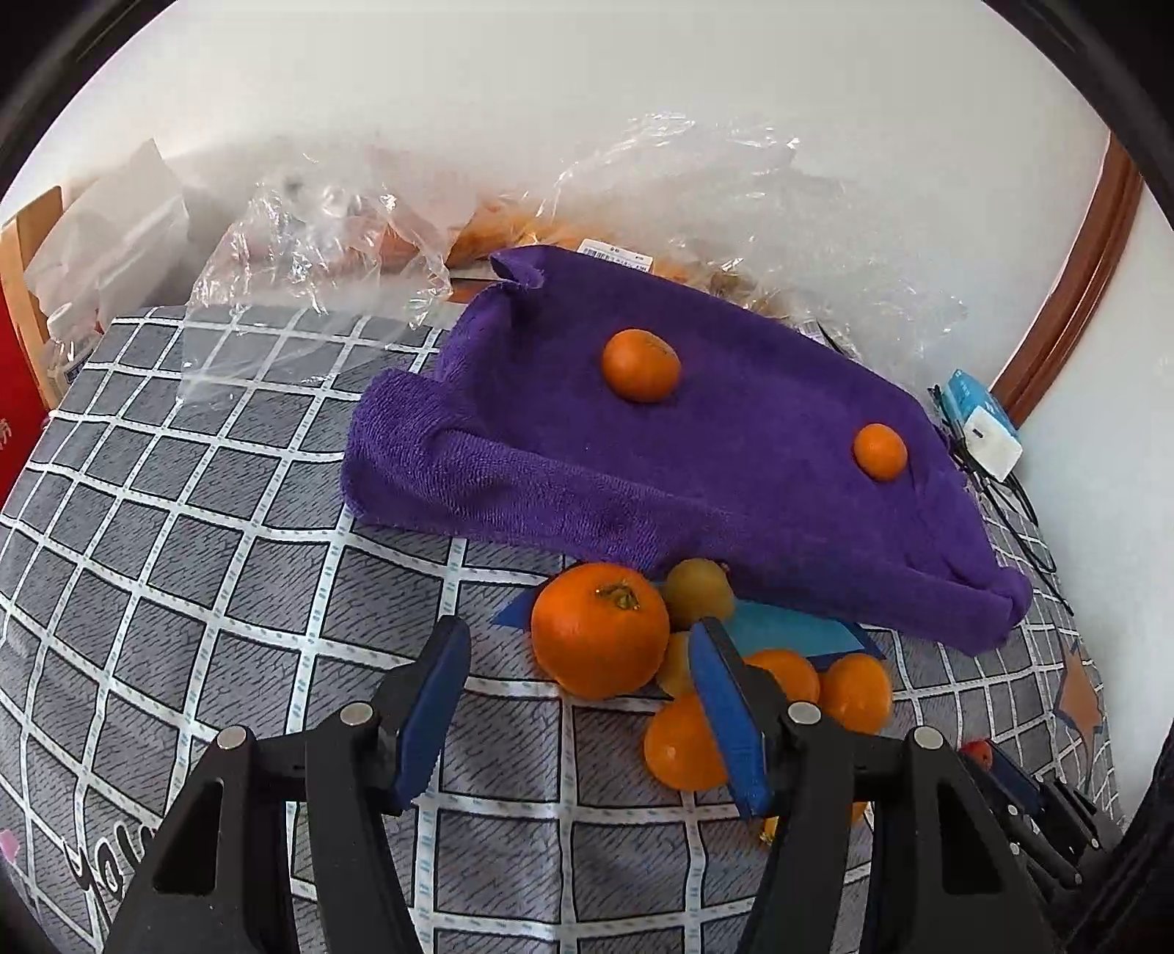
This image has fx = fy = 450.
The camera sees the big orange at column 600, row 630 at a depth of 12 cm.
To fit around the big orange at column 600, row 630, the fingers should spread 4 cm.
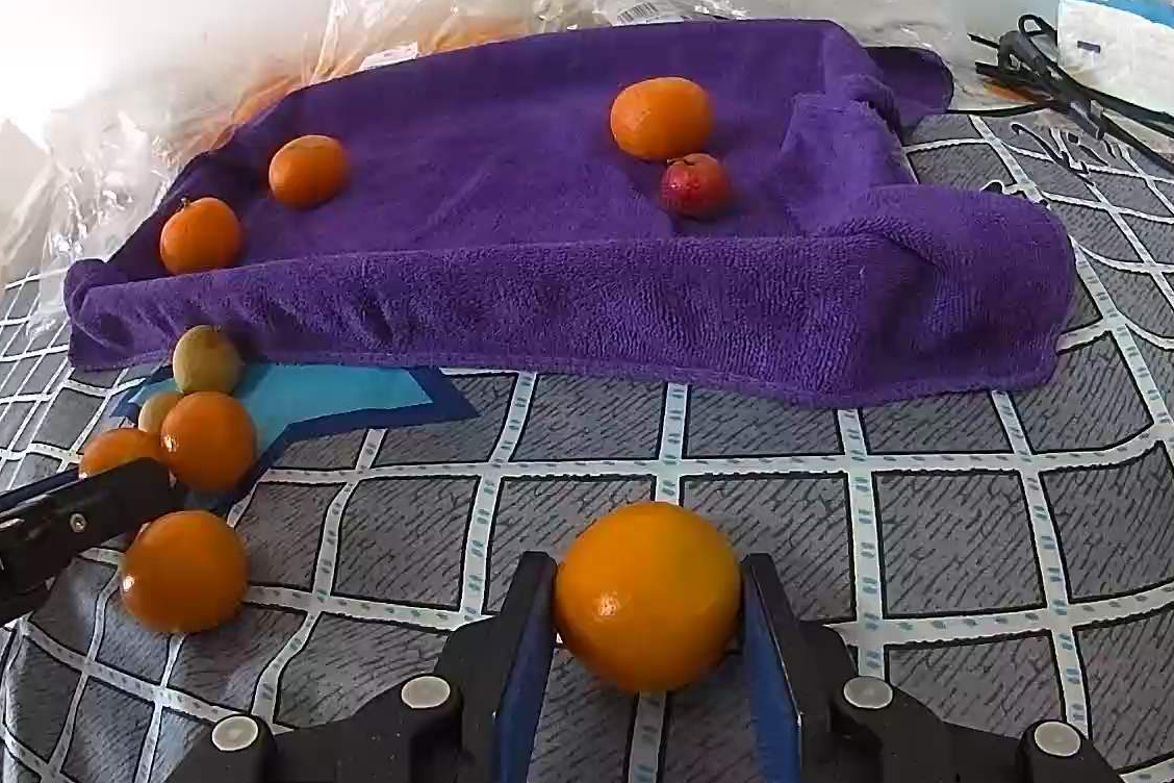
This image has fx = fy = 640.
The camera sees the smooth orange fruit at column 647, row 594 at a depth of 10 cm.
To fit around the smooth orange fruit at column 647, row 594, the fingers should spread 3 cm.
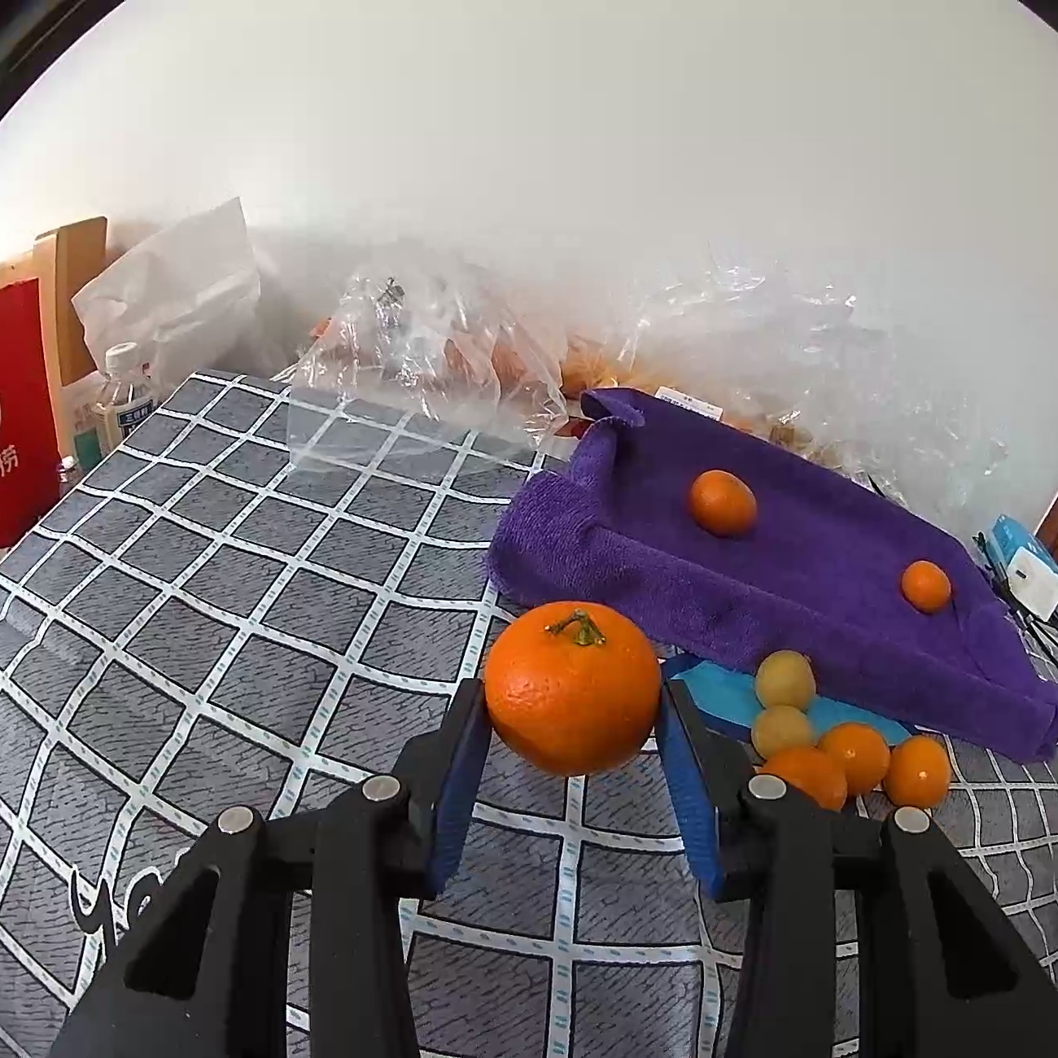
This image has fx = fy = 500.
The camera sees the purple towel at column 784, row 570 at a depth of 28 cm.
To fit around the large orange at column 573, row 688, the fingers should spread 4 cm.
